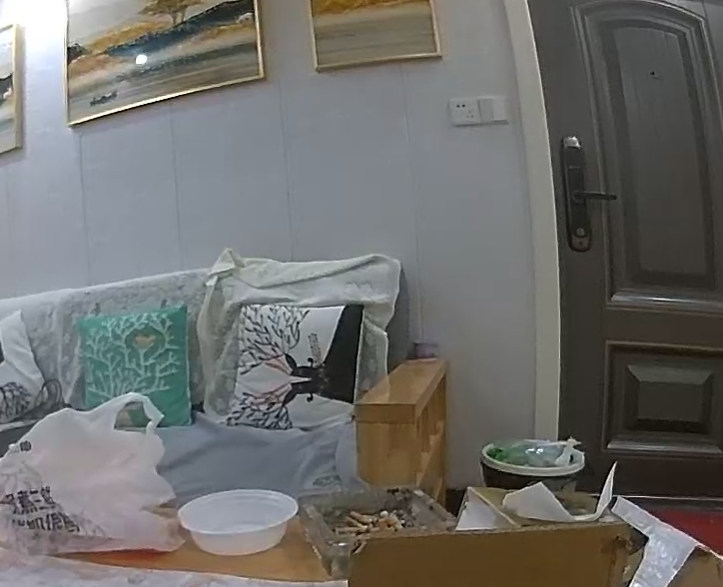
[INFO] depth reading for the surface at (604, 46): 6.5 feet
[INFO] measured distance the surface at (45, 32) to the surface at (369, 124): 4.7 feet
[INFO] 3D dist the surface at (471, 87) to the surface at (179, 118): 3.2 feet
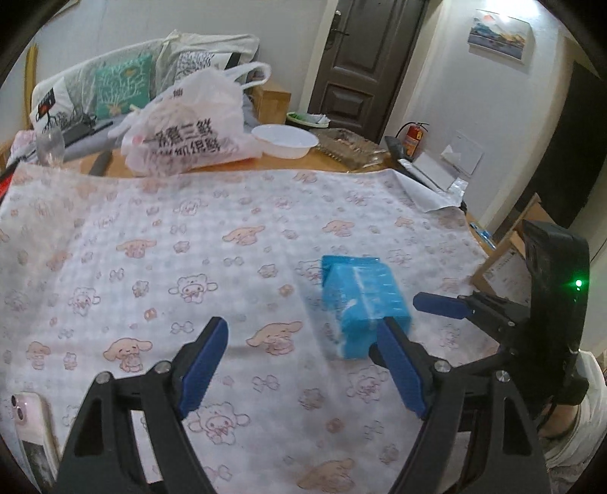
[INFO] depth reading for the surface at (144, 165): 0.9 feet
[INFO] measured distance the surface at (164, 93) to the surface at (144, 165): 0.4 feet
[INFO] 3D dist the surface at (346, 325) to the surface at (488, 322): 0.4 feet
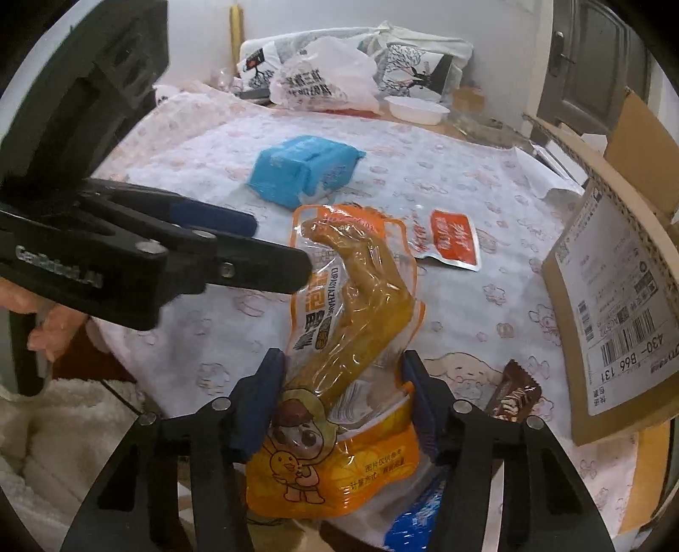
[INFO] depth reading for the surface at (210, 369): 0.4 feet
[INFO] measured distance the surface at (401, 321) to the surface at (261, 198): 0.6 feet
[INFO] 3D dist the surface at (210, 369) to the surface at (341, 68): 1.7 feet
